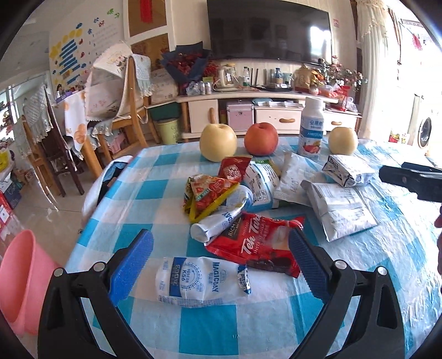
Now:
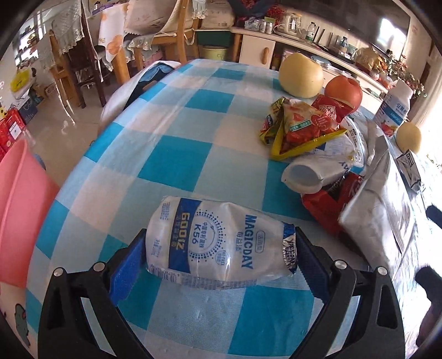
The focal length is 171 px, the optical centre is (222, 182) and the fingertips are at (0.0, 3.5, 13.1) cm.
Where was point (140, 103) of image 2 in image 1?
[106, 201]
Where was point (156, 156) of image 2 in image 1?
[121, 238]
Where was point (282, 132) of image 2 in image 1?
[194, 203]
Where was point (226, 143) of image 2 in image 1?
[162, 221]
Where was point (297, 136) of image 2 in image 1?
[201, 203]
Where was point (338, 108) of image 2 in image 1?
[238, 165]
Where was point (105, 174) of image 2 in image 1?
[93, 254]
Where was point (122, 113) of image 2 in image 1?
[96, 209]
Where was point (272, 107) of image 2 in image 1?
[185, 186]
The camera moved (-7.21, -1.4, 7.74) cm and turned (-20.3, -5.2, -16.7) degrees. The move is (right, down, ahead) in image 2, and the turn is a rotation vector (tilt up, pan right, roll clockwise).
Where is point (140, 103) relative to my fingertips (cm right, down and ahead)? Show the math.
Match in image 1: (106, 201)
Lens distortion: too large to triangulate
Depth: about 19.7 cm
Right of the camera: about -11.3 cm
Down from the camera: about -10.9 cm
Offset = (right, down, depth) - fingertips = (-11.3, -10.9, 19.7) - (0.0, 3.5, 13.1) = (-11.3, -14.4, 6.6) cm
Between the fingers? no
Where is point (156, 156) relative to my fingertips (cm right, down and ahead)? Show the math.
Match in image 1: (121, 238)
Lens distortion: too large to triangulate
Depth: about 15.4 cm
Right of the camera: about -6.4 cm
Down from the camera: about -2.6 cm
Offset = (right, down, depth) - fingertips = (-6.4, -2.6, 15.4) - (0.0, 3.5, 13.1) = (-6.4, -6.1, 2.3) cm
Between the fingers? no
